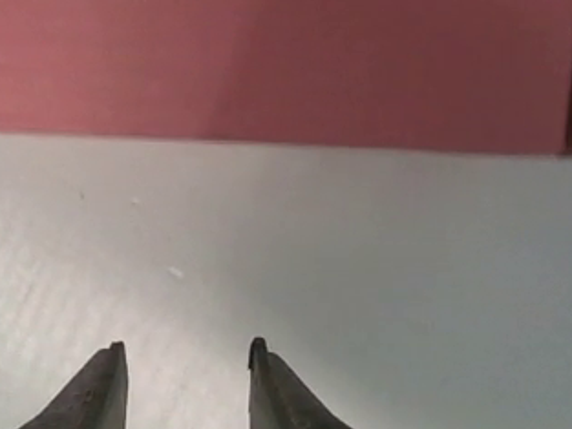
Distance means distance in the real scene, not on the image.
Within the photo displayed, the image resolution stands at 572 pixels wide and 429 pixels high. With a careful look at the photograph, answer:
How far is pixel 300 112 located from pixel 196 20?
0.059 feet

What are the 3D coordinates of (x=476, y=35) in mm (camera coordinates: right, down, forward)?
(23, -22, 103)

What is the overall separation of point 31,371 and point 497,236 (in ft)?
0.391

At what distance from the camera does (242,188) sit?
18.7 cm

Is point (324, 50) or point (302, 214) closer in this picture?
point (324, 50)

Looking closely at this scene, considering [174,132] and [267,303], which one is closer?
[174,132]

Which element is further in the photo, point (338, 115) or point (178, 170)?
point (178, 170)

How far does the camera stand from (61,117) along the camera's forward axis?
109 millimetres

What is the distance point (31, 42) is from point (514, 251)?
12.0 cm

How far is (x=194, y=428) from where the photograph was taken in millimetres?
195

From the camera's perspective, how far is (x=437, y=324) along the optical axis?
0.187m

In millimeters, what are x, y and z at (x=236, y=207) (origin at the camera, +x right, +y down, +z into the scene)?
(-12, -2, 188)

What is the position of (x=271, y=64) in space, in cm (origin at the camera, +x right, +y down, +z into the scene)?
(-0.2, -1.9, 10.5)

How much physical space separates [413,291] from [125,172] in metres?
0.074

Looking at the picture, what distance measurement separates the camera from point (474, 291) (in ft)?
0.610

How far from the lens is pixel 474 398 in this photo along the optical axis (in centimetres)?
18.9

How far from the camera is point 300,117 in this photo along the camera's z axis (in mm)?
107

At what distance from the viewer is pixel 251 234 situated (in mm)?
188

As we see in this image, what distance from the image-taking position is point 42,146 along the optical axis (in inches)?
7.47

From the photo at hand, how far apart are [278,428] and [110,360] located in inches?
1.62

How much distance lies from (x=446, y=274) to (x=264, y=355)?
6.2 centimetres
